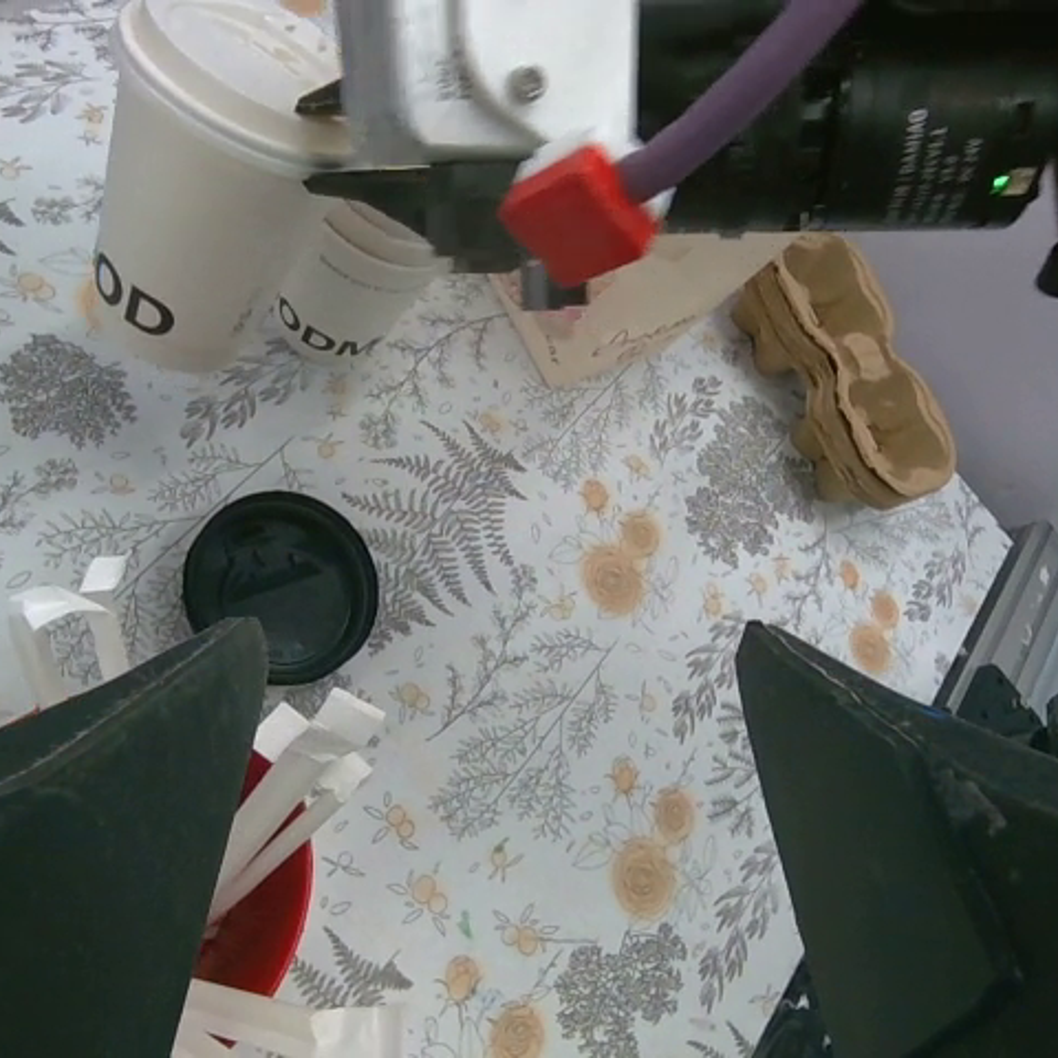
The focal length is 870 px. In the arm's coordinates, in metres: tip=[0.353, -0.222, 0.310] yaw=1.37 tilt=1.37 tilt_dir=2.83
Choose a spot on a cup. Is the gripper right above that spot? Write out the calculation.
Cup: pixel (210, 214)
Spot straight below the gripper: (368, 729)
Gap right in the picture ≈ -0.057 m
Gap up in the picture ≈ 0.176 m
Picture right, in the arm's axes = (cos(yaw), sin(yaw)) = (cos(1.37), sin(1.37)) = (0.199, 0.980)
Picture up, in the arm's axes = (-sin(yaw), cos(yaw)) = (-0.980, 0.199)
Move = gap right * picture right + gap up * picture up = -0.057 * (0.199, 0.980) + 0.176 * (-0.980, 0.199) = (-0.184, -0.021) m
New position = tip + move = (0.353, -0.222) + (-0.184, -0.021) = (0.169, -0.243) m
Length of the move = sqrt((-0.184)^2 + (-0.021)^2) = 0.185 m
Lined up (within 0.02 m)? 0.185 >= 0.02, so no
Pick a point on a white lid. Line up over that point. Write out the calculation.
White lid: pixel (234, 65)
Spot straight below the gripper: (368, 729)
Gap right in the picture ≈ -0.061 m
Gap up in the picture ≈ 0.207 m
Picture right, in the arm's axes = (cos(yaw), sin(yaw)) = (cos(1.37), sin(1.37)) = (0.199, 0.980)
Picture up, in the arm's axes = (-sin(yaw), cos(yaw)) = (-0.980, 0.199)
Move = gap right * picture right + gap up * picture up = -0.061 * (0.199, 0.980) + 0.207 * (-0.980, 0.199) = (-0.215, -0.019) m
New position = tip + move = (0.353, -0.222) + (-0.215, -0.019) = (0.138, -0.241) m
Length of the move = sqrt((-0.215)^2 + (-0.019)^2) = 0.216 m
Lined up before moving (within 0.02 m)? 0.216 >= 0.02, so no
